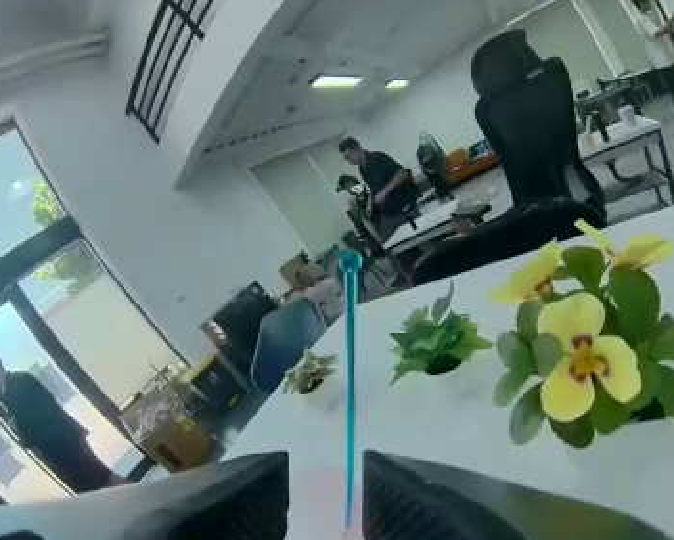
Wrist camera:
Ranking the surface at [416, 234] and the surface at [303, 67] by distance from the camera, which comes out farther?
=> surface at [303, 67]
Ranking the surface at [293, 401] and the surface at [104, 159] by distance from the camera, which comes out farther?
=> surface at [104, 159]
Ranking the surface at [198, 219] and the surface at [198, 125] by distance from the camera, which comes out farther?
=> surface at [198, 219]
